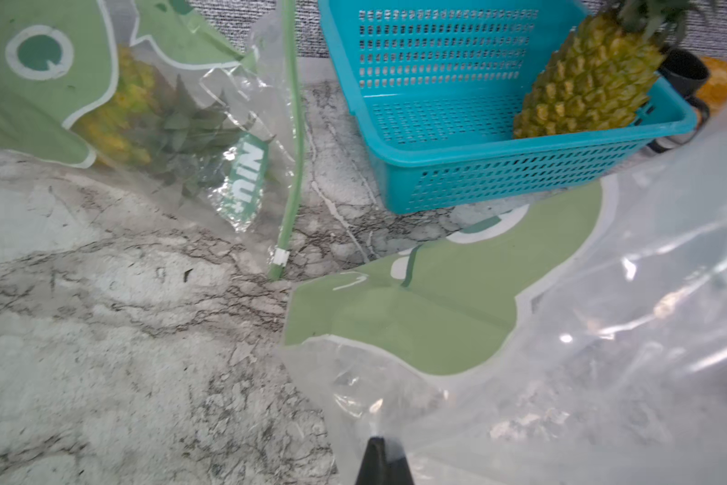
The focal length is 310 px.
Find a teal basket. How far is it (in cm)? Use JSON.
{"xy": [437, 71], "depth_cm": 42.6}
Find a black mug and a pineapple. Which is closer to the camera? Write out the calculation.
Black mug: pixel (683, 67), depth ≈ 39.2 cm
Pineapple: pixel (592, 86), depth ≈ 29.0 cm
Comparison: 29.0 < 39.2
Answer: pineapple
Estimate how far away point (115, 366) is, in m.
0.235
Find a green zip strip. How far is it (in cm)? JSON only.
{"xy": [291, 65], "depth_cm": 25.6}
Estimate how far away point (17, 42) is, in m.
0.219
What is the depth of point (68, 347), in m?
0.237
